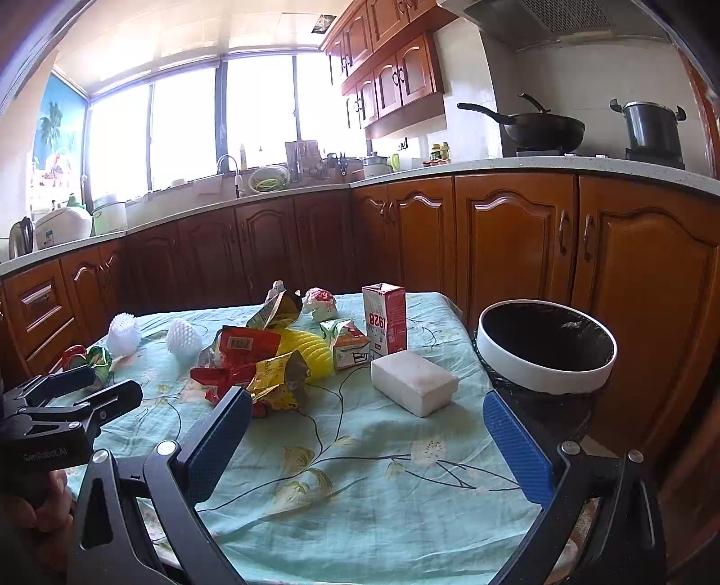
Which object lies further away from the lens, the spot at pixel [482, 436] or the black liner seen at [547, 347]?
the black liner seen at [547, 347]

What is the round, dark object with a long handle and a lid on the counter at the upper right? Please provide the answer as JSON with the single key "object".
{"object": "wok"}

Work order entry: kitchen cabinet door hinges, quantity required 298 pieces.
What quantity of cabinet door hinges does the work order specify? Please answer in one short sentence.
The work order specifies 298 pieces.

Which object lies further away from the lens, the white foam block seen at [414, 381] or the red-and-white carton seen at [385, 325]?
the red-and-white carton

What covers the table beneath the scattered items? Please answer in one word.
Tablecloth

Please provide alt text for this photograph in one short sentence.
A gripper faces a cloth-covered table strewn with wrappers and packaging in a kitchen with wooden cabinets.

